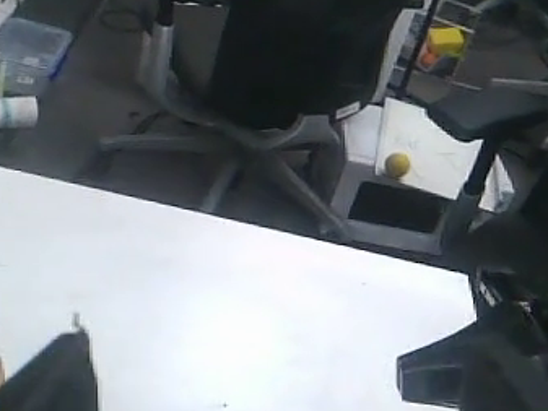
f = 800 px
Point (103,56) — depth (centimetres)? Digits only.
243.7

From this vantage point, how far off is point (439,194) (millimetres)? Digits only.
1928

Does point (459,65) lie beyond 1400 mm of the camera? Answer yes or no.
yes

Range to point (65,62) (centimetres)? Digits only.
232.4

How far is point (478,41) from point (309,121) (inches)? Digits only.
78.8

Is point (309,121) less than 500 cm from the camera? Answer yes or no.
yes

